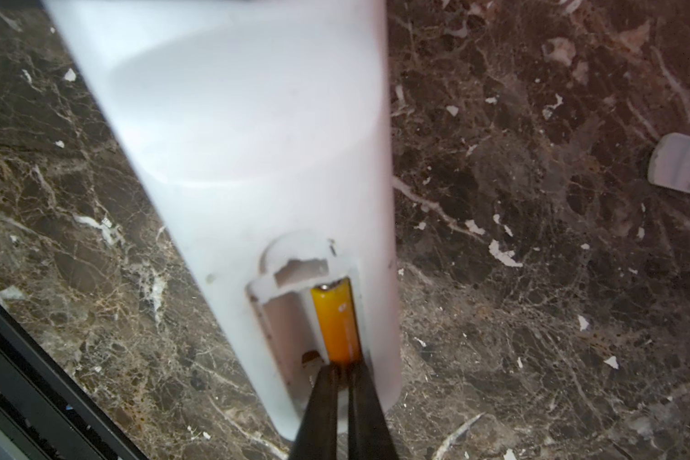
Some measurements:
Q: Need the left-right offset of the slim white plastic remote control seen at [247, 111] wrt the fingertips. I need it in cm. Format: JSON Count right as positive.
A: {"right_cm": -1.4}
